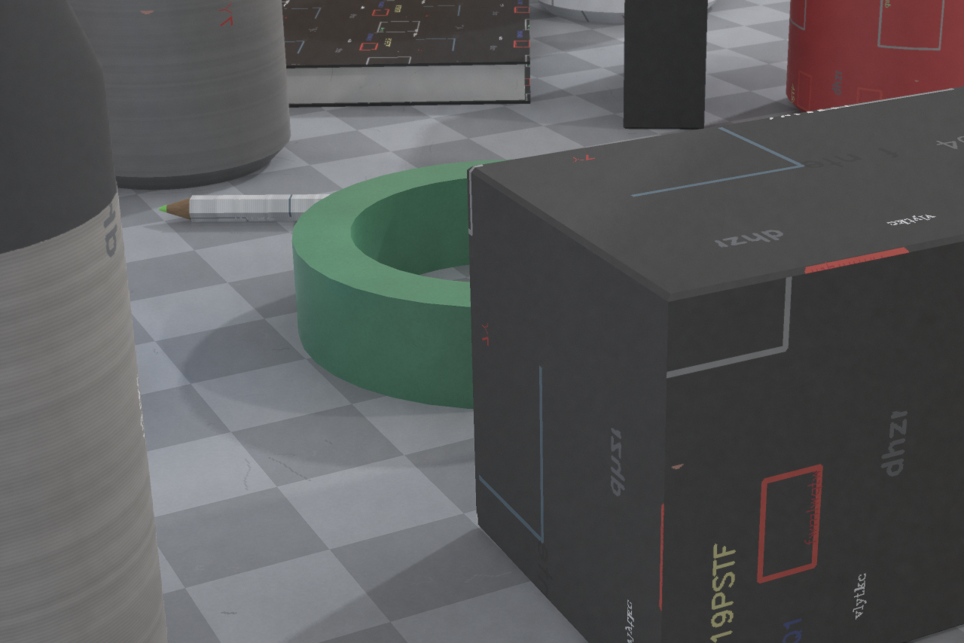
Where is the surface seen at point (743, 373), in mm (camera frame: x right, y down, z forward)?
(38, 8, 247)

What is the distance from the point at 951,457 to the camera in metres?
0.272

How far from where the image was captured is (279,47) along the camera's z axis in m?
0.521

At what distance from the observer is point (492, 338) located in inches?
11.73

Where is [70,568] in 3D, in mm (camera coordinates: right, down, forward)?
(-53, 32, 218)

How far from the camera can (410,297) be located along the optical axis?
1.199 feet

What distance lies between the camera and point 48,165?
0.201m

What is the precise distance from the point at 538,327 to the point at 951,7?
0.288 m

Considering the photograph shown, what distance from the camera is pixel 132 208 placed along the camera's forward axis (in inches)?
19.62

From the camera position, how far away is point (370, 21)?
0.649 meters

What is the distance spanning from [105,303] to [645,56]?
1.182 feet

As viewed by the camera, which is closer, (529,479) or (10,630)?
(10,630)

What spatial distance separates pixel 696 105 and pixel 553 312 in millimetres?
297

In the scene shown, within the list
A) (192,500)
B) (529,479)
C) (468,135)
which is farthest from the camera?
(468,135)

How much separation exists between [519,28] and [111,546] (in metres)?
0.437

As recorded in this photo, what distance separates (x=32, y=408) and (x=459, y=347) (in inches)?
6.46

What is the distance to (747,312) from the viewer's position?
0.244 meters

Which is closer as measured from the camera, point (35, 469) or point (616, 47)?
point (35, 469)

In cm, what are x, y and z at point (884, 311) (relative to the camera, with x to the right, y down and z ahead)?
(6.0, -0.2, 25.5)

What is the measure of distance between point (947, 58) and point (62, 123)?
0.377m

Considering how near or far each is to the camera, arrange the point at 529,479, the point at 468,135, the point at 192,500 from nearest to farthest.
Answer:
1. the point at 529,479
2. the point at 192,500
3. the point at 468,135

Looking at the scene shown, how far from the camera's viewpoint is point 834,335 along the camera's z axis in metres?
0.252
